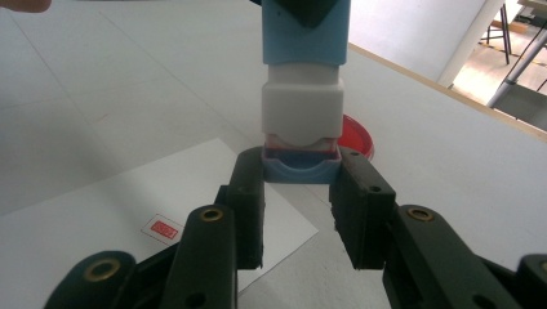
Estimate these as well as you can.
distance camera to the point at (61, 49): 27.5 cm
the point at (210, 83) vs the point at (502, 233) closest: the point at (502, 233)
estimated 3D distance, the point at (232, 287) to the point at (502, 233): 22.8 cm
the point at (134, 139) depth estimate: 20.0 cm
